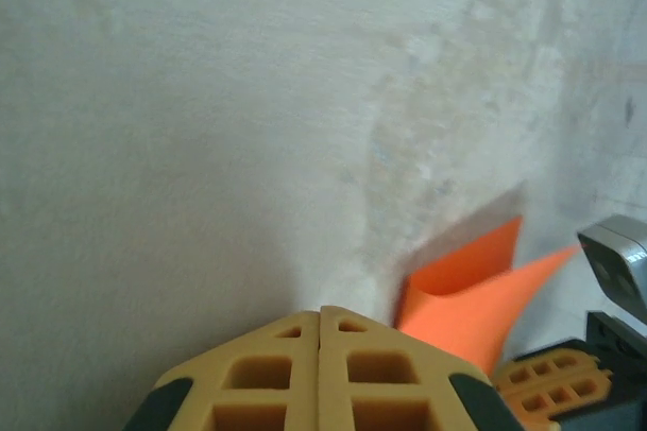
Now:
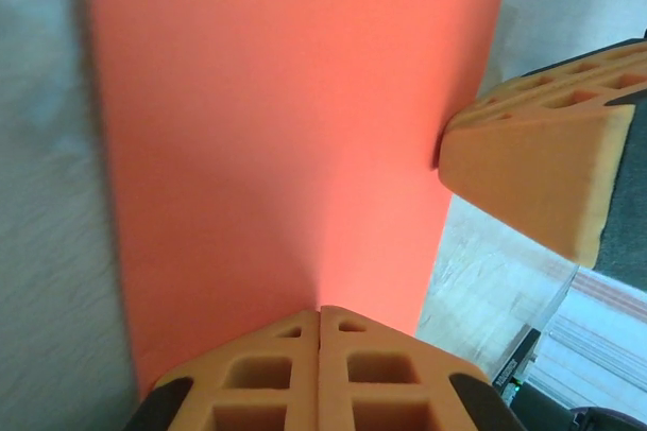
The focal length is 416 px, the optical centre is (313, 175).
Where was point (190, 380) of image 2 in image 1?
on the gripper
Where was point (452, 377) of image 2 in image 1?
on the gripper
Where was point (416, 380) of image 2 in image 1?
on the gripper
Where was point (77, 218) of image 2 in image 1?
out of view
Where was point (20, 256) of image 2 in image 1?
out of view
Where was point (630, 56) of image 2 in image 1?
[566, 361]
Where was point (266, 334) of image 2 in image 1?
on the gripper
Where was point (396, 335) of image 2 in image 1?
on the gripper
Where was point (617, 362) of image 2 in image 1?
out of view
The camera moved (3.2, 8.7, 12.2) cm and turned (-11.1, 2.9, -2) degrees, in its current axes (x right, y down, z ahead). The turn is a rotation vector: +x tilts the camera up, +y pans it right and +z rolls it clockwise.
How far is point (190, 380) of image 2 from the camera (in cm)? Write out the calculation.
Match in image 1: it moves with the camera, so can't triangulate
Estimated depth ≈ 6.3 cm
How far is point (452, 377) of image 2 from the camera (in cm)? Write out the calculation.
Match in image 1: it moves with the camera, so can't triangulate
Estimated depth ≈ 6.2 cm
